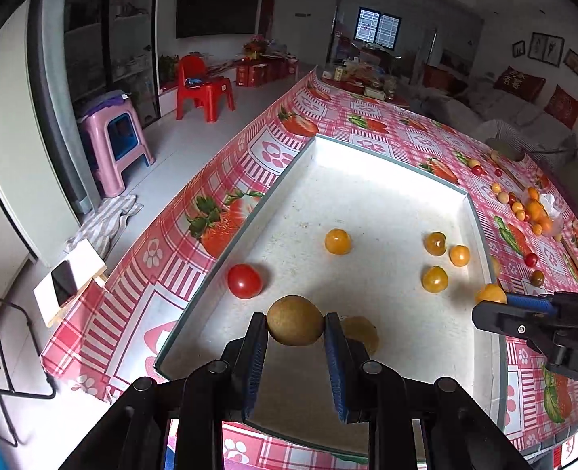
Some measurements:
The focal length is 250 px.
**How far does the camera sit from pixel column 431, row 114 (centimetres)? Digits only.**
254.3

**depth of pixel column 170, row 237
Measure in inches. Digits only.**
6.2

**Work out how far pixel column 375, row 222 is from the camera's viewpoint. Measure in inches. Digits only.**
9.2

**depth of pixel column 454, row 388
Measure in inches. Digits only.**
2.2

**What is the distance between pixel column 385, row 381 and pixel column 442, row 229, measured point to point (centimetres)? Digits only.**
23.7

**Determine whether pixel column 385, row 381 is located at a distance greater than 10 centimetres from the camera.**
no

